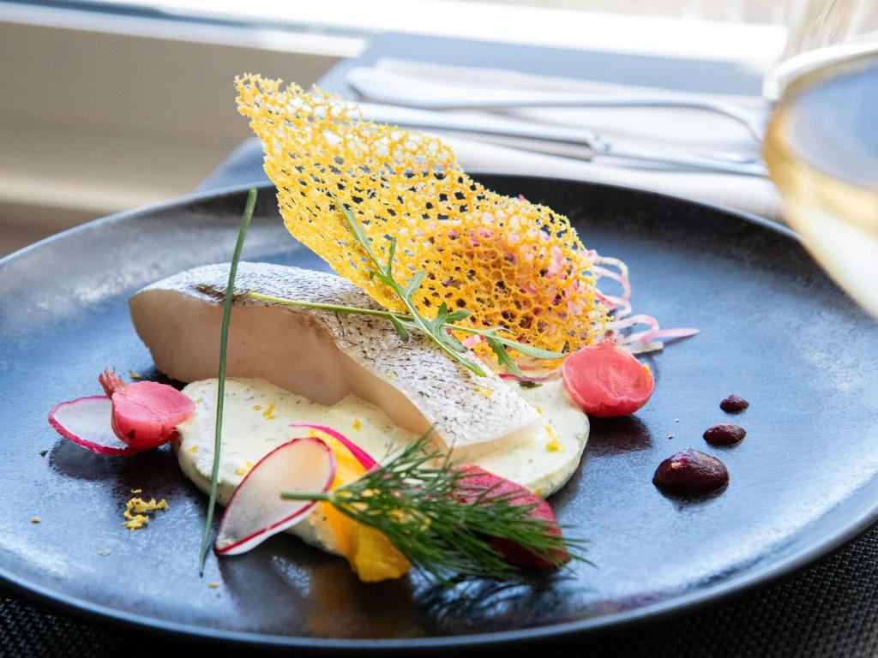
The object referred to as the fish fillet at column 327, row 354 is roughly 13 cm long.
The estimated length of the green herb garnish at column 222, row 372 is 11 cm.
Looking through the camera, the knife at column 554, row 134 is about 63 cm away.
